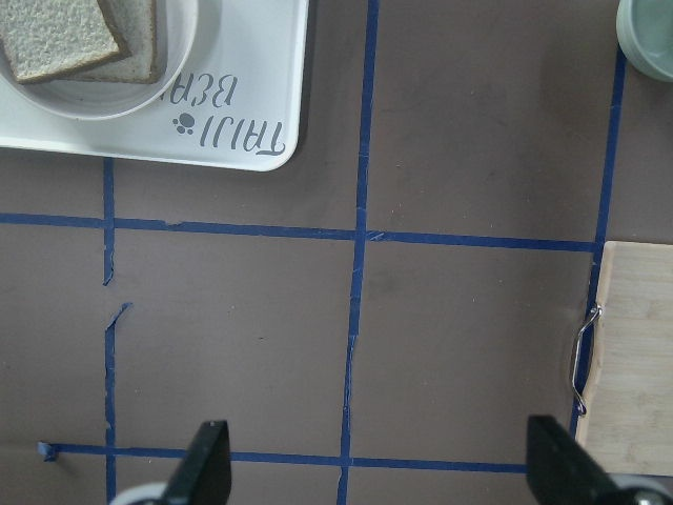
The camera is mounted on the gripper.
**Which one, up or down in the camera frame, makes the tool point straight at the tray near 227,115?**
up

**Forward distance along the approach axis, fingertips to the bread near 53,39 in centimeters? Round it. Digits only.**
29

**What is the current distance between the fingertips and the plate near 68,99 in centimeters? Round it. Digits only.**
45

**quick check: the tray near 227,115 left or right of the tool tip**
left

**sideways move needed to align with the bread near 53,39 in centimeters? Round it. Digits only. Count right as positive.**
-26

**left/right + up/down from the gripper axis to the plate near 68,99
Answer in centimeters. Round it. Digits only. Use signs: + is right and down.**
-27, -17

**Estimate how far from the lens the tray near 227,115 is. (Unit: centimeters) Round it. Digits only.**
46

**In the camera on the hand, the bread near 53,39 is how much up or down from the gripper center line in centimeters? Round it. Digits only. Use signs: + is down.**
-21

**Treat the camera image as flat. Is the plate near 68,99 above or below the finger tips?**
above

